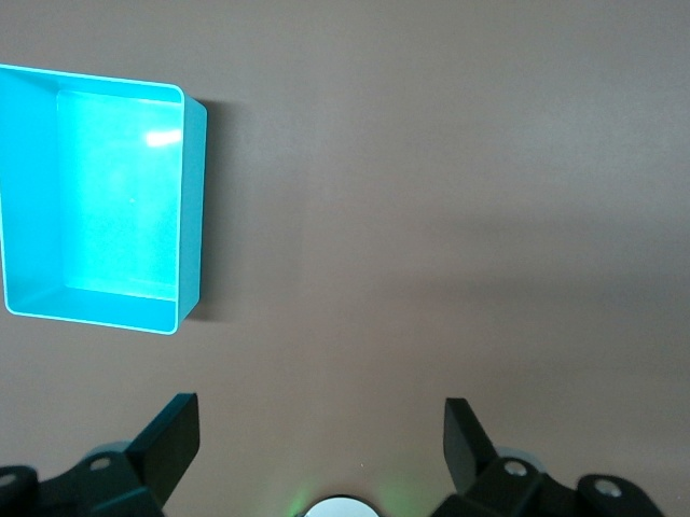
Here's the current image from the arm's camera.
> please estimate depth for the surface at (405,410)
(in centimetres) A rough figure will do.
I'd estimate 69 cm.
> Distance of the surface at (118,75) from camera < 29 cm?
no
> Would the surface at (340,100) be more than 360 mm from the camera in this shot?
yes
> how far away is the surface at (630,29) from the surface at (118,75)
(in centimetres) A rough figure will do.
My estimate is 71 cm.
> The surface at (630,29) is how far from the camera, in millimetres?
I'd say 555 mm.
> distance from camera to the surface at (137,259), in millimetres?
It's about 649 mm away.
